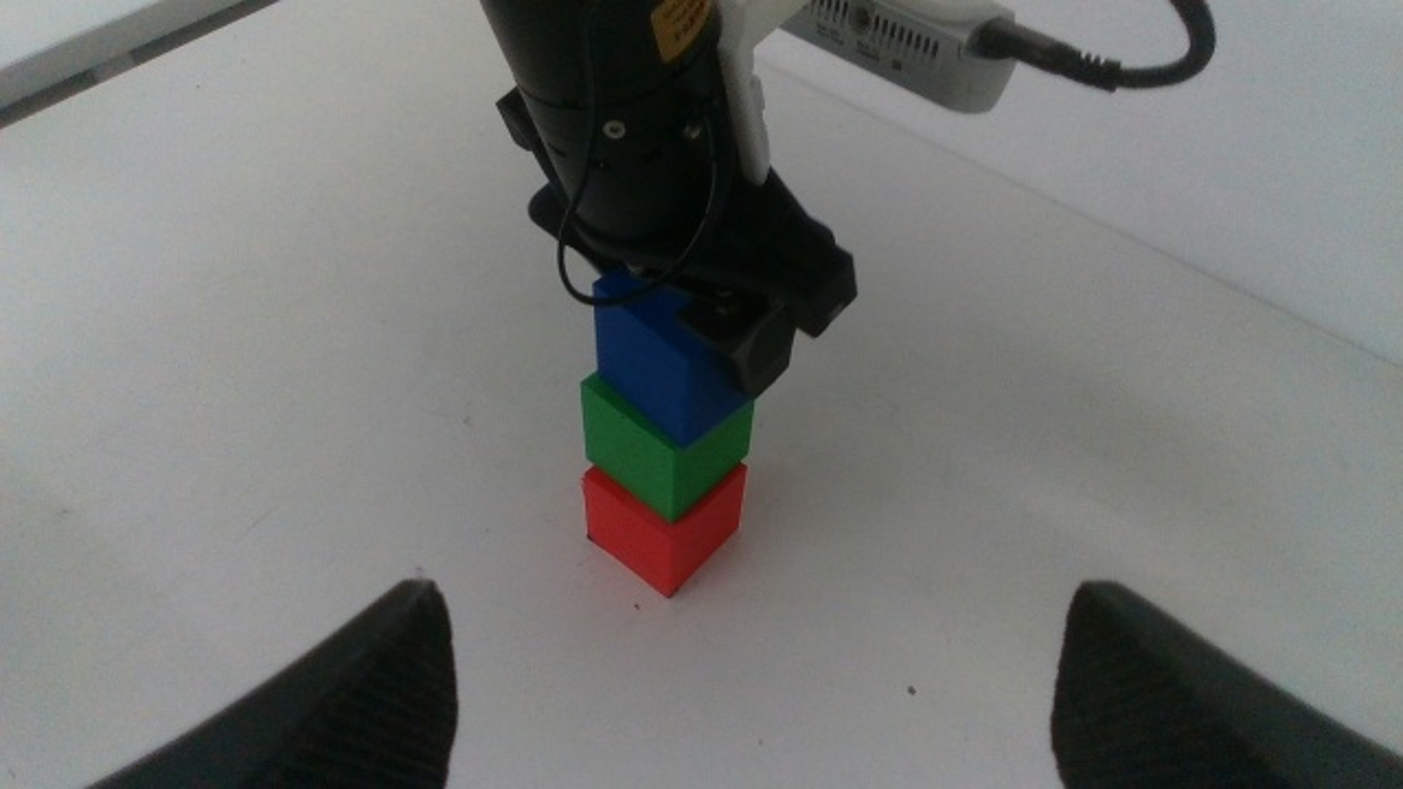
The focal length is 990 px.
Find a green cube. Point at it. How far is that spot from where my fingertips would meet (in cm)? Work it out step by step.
Where the fingertips would meet: pixel (757, 656), depth ≈ 11.9 cm
Green cube: pixel (665, 472), depth ≈ 37.0 cm
Ahead = object depth − fingertip depth = 37.0 − 11.9 = 25.1 cm
Right of the fingertips ≈ -2.0 cm
Down from the fingertips ≈ -0.2 cm
Straight-line distance = √(ahead² + right² + down²) = √(25.1² + (-2.0)² + (-0.2)²) = 25.2 cm
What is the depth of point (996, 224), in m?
0.606
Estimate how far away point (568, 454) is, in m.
0.482
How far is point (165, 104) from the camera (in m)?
0.626
